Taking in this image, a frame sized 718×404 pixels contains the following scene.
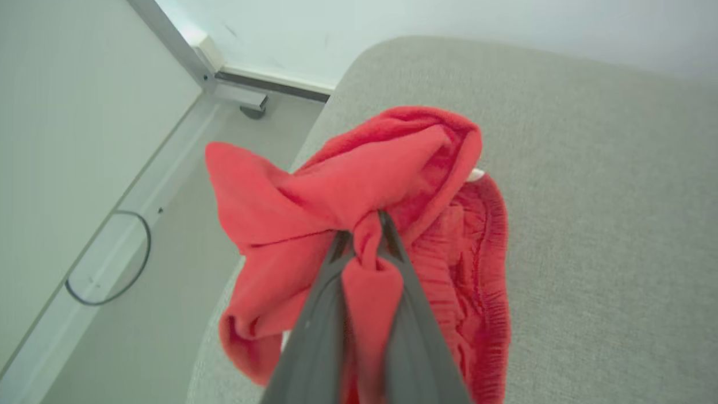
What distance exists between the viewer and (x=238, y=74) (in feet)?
2.300

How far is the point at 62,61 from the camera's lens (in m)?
0.485

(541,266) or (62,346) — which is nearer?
(541,266)

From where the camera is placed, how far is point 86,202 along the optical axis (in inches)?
22.90

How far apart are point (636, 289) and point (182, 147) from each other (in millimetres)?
952

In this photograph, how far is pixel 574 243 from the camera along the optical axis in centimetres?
20.9

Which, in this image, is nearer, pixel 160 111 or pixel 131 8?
pixel 131 8

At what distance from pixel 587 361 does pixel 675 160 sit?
19.4cm

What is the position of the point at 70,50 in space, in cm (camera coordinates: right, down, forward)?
(-52.8, -27.9, 49.1)

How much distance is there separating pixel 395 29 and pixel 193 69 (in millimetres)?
536

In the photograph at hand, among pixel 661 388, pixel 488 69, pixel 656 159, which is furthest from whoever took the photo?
pixel 488 69

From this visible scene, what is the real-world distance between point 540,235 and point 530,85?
0.575 ft

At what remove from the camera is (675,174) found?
21.9 cm

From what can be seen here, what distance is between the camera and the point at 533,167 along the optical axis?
0.244 meters

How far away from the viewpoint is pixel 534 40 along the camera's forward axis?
1.396 feet

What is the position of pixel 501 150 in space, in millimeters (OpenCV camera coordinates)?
(134, -49, 259)

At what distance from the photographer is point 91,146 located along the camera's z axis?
1.852 feet
